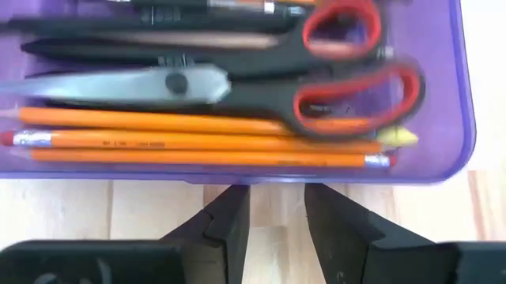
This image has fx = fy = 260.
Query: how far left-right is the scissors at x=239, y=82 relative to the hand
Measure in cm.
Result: left: 1.6 cm
